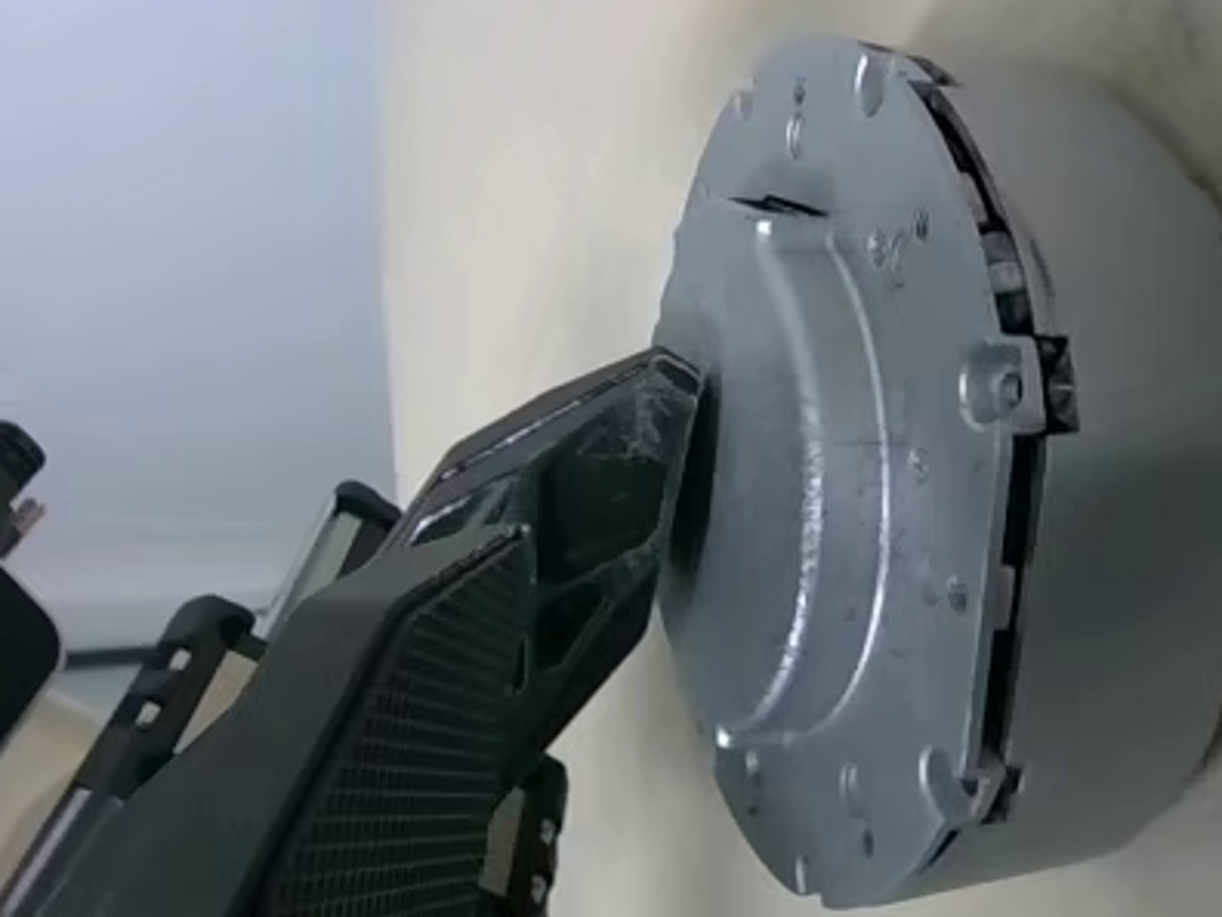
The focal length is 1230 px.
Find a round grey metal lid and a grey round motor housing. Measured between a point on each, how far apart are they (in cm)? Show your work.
Round grey metal lid: at (840, 591), depth ≈ 10.3 cm
Grey round motor housing: at (955, 591), depth ≈ 8.8 cm
Difference in the image plane ≈ 0.8 cm
Depth difference = 10.3 − 8.8 = 1.5 cm
Straight-line distance = √(difference in the image plane² + depth difference²) = √(0.8² + 1.5²) = 1.7 cm
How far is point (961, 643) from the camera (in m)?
0.087
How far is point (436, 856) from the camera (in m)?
0.079
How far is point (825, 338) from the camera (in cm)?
10.3
